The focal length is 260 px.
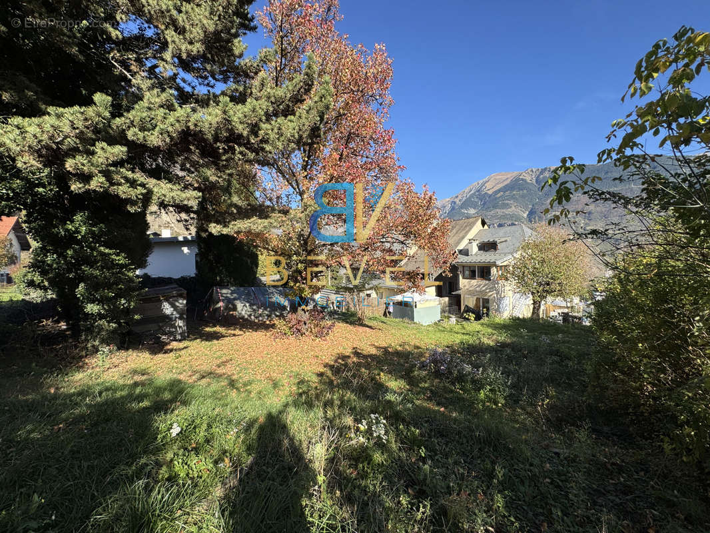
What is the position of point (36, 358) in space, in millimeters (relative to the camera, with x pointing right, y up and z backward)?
(-7805, -2248, -6465)

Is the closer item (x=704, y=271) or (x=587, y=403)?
(x=704, y=271)

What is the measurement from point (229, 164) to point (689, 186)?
839cm

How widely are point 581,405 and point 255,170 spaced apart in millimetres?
10783

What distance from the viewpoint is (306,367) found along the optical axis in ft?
23.8

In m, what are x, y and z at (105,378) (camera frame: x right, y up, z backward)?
(-5.32, -2.39, -5.62)

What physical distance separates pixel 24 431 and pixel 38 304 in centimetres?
1103

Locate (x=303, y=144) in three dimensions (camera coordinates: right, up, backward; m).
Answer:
(-1.54, 3.62, -7.85)

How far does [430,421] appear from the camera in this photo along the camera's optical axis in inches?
172

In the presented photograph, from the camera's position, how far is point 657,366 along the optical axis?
13.0 ft

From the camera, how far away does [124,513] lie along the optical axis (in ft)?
7.27

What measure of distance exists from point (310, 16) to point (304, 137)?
4.48m

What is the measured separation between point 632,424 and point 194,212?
447 inches

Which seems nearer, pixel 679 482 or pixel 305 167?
pixel 679 482

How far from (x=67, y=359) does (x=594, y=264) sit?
37.1 m

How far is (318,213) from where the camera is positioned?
863cm

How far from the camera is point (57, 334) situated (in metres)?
7.67

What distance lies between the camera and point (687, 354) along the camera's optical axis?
11.5ft

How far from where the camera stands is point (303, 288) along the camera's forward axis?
9.16m

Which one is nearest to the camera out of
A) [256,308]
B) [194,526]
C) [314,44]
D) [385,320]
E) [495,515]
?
[194,526]

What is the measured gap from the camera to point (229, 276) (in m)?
15.8

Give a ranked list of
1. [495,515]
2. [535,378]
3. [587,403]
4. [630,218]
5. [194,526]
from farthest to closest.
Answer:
1. [535,378]
2. [587,403]
3. [630,218]
4. [495,515]
5. [194,526]
